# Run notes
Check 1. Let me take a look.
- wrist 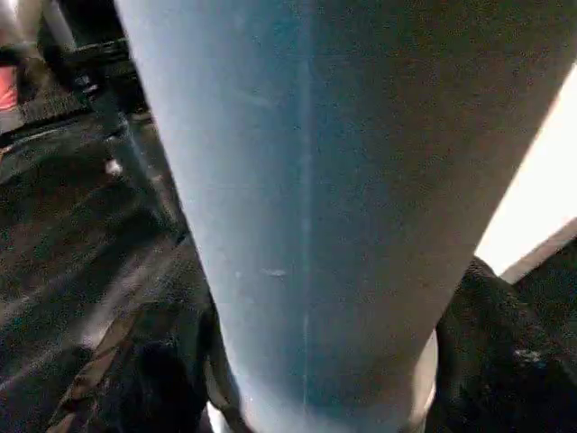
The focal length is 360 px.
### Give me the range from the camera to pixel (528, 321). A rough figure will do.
7cm

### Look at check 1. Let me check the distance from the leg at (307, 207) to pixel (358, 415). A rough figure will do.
5cm

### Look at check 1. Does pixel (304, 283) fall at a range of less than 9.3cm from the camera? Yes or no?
Yes

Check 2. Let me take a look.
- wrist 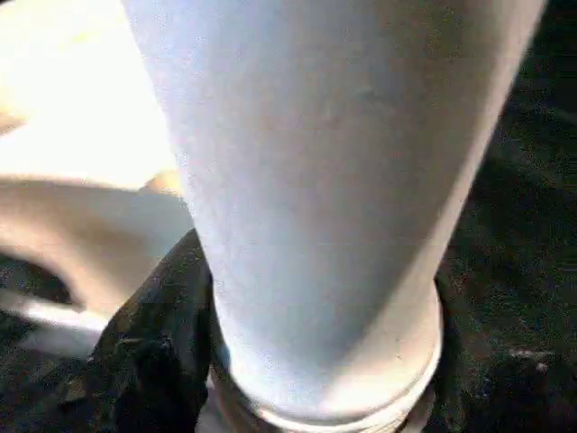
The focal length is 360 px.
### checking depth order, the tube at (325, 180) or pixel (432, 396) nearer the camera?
The tube at (325, 180)

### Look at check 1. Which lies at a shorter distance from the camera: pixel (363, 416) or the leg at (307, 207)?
The leg at (307, 207)

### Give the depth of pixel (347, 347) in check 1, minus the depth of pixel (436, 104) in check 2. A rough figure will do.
2cm

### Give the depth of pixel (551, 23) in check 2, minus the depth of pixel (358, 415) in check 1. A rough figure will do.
18cm

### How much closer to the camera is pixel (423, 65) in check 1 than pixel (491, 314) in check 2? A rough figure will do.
3cm

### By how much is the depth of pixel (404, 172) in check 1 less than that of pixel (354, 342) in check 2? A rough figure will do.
2cm

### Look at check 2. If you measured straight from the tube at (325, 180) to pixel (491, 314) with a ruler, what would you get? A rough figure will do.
5cm

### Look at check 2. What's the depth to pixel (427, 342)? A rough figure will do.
7cm

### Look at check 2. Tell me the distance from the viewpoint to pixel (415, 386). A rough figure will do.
7cm

